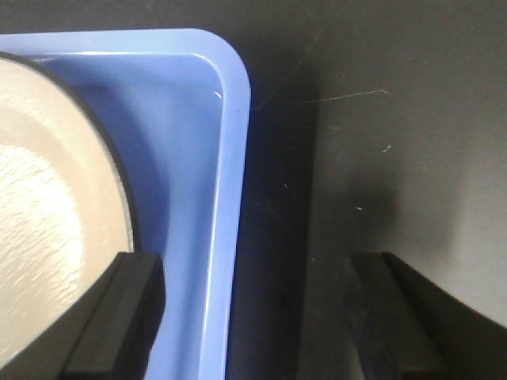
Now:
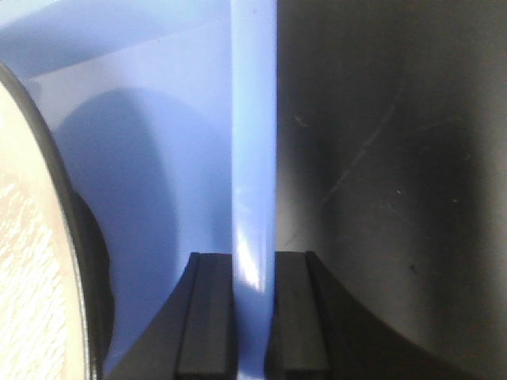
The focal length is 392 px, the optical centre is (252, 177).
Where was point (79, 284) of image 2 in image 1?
moved
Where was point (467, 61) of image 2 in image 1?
[382, 20]
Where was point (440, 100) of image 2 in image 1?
[341, 67]
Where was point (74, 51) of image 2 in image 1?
out of view
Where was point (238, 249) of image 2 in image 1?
moved
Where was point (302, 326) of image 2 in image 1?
on the gripper
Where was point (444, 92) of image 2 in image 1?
[346, 57]
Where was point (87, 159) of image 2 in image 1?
out of view
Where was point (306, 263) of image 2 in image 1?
on the gripper
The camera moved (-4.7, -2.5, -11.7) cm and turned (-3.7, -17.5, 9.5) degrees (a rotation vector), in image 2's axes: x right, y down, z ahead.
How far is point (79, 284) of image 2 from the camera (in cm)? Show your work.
In image 1: it moved, so can't triangulate
Depth by eye ~ 10.2 cm
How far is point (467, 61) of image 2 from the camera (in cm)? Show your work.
In image 1: (382, 20)
Lens distortion: small
Corrected for the turn = (382, 20) rotated by (3.7, 17.5, -9.5) degrees = (504, -73)
Disparity in y = -73 - 61 = -134 px
Pixels from centre = -73 - 177 = -250 px
Depth = (focal length * move down - pixels from centre * move ahead) / disparity = (392 * (-2.5) - (-250) * (-11.7)) / (-134) = (-980 - 2925) / (-134) = -3905 / (-134) = 29.1 cm
